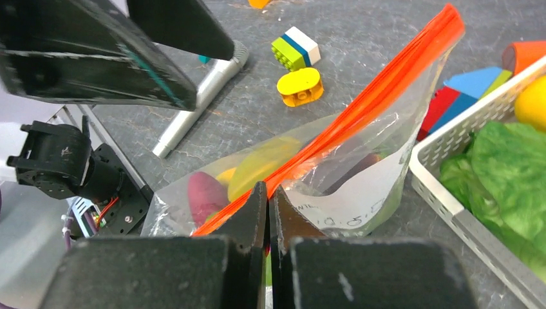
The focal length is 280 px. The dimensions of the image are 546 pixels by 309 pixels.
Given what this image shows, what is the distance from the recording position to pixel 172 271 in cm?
3.2

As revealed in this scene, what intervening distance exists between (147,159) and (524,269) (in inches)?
19.21

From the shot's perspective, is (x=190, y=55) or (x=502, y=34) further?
(x=190, y=55)

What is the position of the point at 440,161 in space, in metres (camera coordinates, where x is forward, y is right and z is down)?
(0.288, 0.175, 0.007)

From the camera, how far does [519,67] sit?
1.010 feet

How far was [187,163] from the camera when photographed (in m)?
0.45

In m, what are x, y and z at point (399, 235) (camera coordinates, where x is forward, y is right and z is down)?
(0.305, 0.141, 0.088)

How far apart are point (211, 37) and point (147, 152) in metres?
0.35

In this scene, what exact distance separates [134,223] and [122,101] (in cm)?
33.2

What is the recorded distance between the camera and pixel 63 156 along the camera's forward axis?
0.35 m

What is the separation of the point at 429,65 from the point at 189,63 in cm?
50.8

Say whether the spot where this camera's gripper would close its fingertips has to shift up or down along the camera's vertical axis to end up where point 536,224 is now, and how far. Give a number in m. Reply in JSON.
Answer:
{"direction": "down", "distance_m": 0.030}

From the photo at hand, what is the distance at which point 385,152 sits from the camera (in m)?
0.15

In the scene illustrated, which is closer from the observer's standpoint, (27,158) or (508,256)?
(508,256)

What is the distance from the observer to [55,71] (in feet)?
0.44

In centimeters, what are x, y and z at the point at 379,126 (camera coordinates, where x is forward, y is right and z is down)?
(14.7, 5.7, -1.5)

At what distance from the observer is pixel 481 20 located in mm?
383

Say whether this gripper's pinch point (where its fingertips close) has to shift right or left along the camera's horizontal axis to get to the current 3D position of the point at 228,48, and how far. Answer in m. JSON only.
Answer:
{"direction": "left", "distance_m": 0.028}

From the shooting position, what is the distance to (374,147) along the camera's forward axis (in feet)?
0.50

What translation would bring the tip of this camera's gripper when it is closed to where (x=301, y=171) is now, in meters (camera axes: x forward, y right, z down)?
(0.001, 0.017, -0.008)

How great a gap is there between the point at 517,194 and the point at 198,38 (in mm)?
244

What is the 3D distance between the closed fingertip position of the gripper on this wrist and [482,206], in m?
0.17

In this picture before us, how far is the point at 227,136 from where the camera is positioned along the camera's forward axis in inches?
17.40

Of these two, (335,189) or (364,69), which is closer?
(335,189)

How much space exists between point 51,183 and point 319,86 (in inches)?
14.94

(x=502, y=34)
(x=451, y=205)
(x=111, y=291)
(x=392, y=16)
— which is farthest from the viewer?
(x=392, y=16)

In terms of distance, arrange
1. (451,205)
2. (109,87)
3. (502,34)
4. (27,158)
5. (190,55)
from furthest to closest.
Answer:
(190,55) > (502,34) > (27,158) > (451,205) > (109,87)
